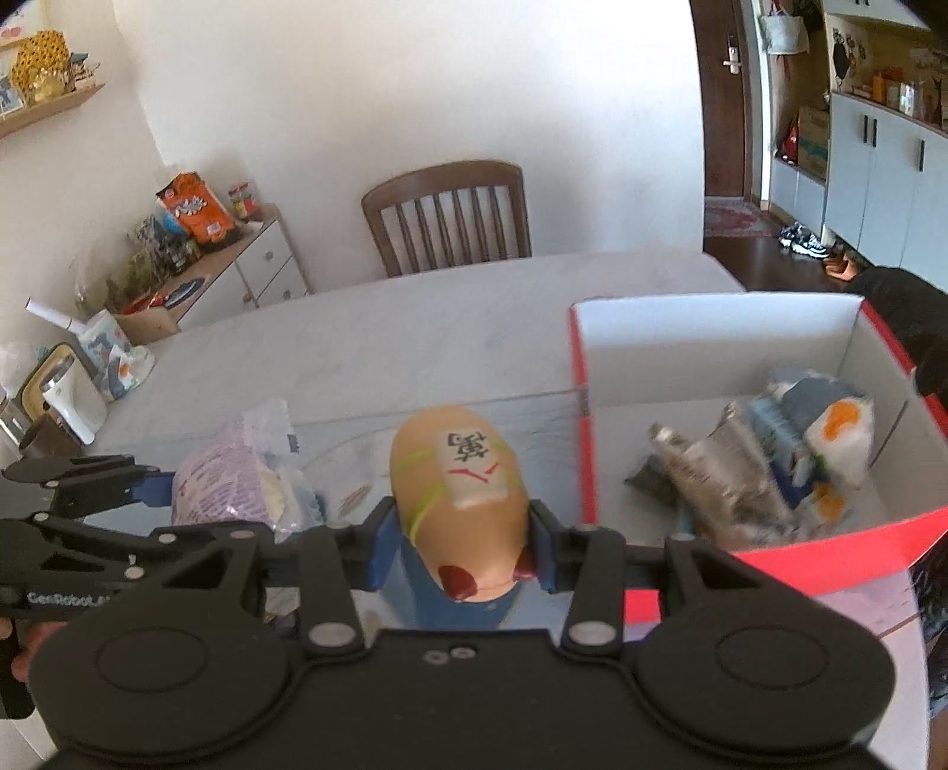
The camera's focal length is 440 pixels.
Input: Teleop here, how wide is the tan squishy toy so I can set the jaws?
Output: 1.5 inches.
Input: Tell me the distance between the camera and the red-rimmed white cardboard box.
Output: 13.7 inches.
